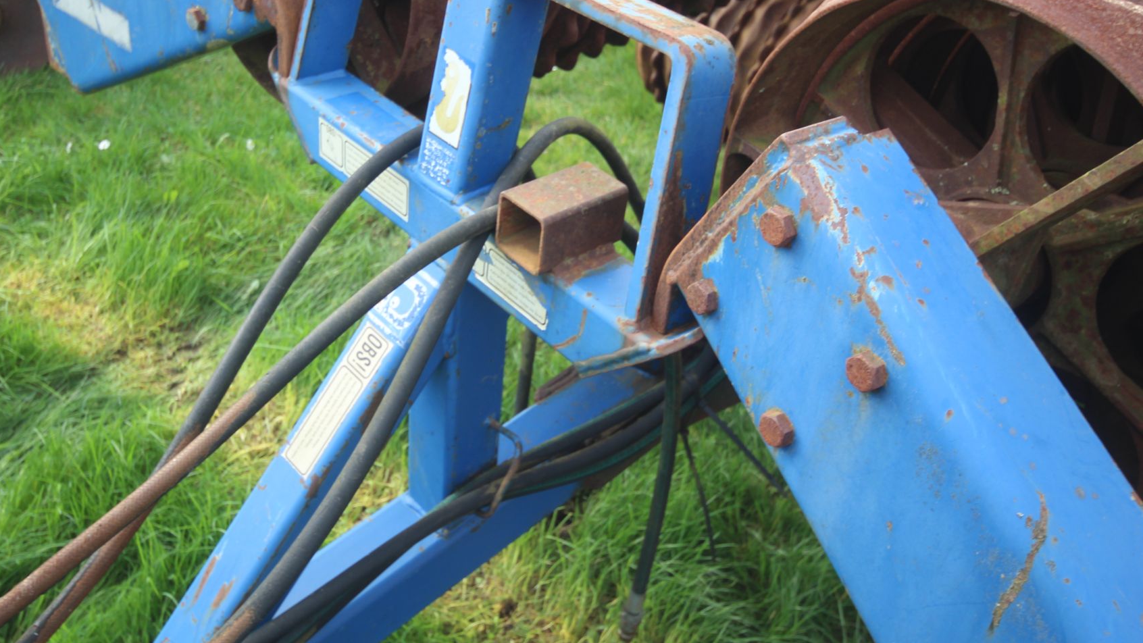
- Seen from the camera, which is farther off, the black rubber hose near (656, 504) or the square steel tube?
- the black rubber hose
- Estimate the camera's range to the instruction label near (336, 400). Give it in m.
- approximately 1.51 m
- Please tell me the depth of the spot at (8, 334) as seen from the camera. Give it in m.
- approximately 2.34 m
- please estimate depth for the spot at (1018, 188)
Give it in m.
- approximately 1.40 m
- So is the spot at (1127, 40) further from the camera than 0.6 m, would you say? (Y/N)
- Y
